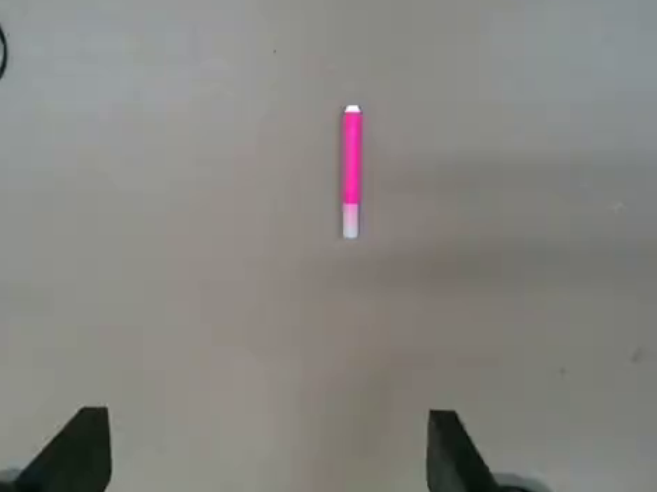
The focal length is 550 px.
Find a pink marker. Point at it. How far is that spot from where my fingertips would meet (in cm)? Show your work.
Where the fingertips would meet: at (272, 418), depth ≈ 15.6 cm
Pink marker: at (352, 122), depth ≈ 53.5 cm
Forward = object depth − fingertip depth = 53.5 − 15.6 = 37.9 cm
Right of the fingertips ≈ 5.9 cm
Down from the fingertips ≈ -16.8 cm
Total distance = √(forward² + right² + down²) = √(37.9² + 5.9² + (-16.8)²) = 41.9 cm
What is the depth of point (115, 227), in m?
0.572
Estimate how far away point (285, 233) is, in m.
0.572
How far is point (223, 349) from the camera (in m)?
0.604
